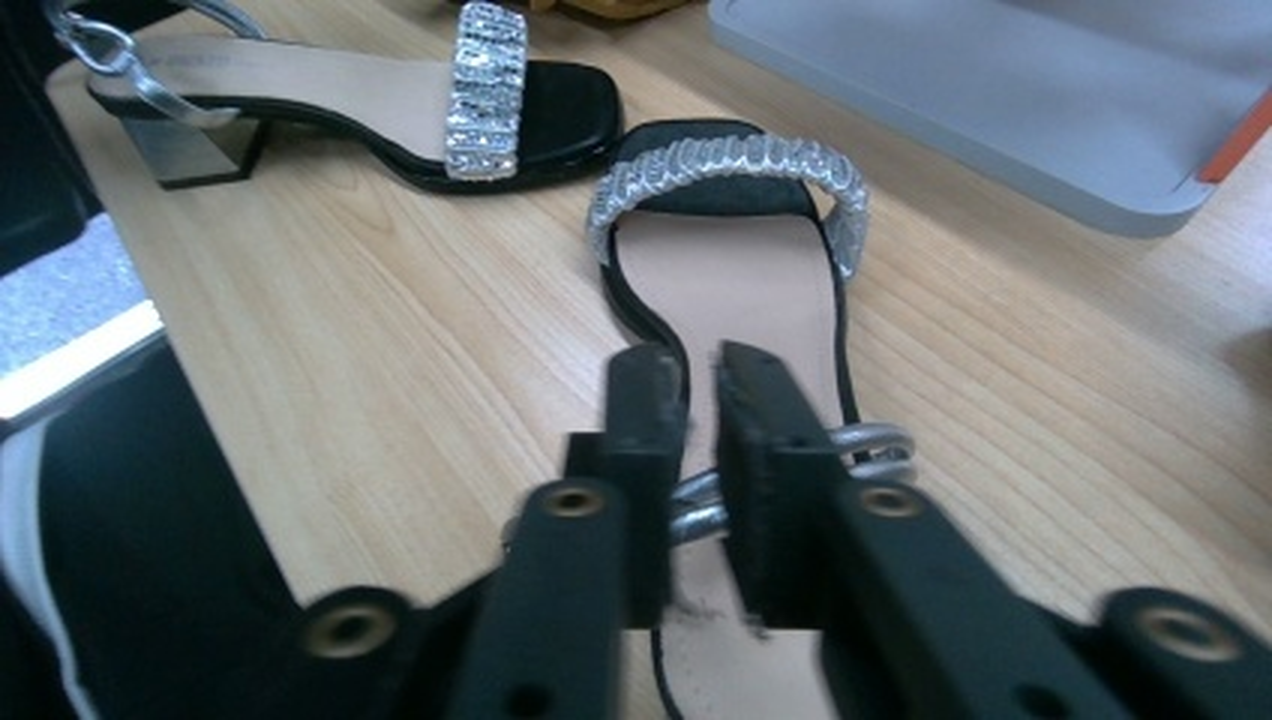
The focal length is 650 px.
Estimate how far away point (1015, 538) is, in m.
0.188
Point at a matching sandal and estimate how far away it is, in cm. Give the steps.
Pixel: (487, 124)
Edges: (93, 93), (618, 99)
Apparent size = sqrt((618 - 93)**2 + (99 - 93)**2) = 525 px
Real size ~ 22.9 cm
Distance = focal length * real size / apparent size = 650 * 22.9 / 525 = 28.4 cm
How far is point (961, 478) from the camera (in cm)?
20.0
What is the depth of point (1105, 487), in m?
0.193
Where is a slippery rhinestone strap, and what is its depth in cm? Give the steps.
Pixel: (487, 82)
Edges: (453, 89), (519, 96)
Apparent size = sqrt((519 - 453)**2 + (96 - 89)**2) = 66 px
Real size ~ 2.7 cm
Distance = focal length * real size / apparent size = 650 * 2.7 / 66 = 26.6 cm
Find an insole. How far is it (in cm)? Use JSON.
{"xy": [730, 277], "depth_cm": 23.5}
